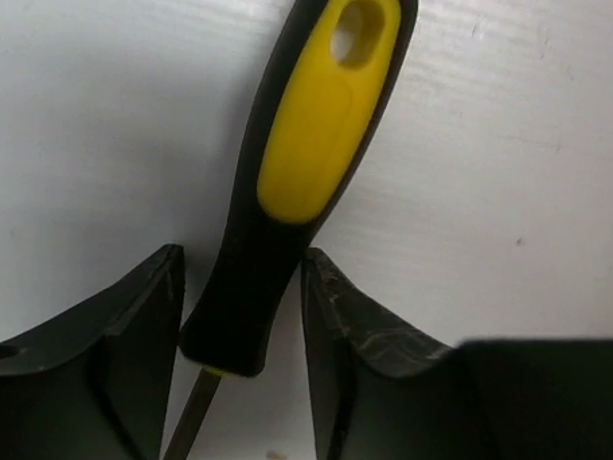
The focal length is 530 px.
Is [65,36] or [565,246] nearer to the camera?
[65,36]

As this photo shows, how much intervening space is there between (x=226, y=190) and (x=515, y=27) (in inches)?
3.48

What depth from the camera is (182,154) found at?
14.0 centimetres

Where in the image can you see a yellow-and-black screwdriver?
(324,128)

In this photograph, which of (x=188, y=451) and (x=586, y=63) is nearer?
(x=586, y=63)

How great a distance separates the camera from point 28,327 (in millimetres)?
150

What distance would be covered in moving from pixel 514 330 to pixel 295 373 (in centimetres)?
6.9

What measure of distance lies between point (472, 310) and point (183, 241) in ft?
0.292

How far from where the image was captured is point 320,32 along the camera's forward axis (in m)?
0.111

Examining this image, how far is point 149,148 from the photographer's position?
138 millimetres

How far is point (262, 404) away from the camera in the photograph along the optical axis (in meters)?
0.167

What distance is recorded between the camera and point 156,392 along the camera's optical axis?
109 mm

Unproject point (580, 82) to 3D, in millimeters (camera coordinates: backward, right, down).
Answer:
(-148, 74, -40)

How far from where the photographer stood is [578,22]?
143mm

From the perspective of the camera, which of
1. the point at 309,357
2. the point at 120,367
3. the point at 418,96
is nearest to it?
the point at 120,367

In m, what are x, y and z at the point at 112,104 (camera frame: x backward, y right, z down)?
(-0.133, -0.051, -0.033)

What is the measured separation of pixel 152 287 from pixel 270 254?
0.033 meters

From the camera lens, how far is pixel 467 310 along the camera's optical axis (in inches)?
6.51
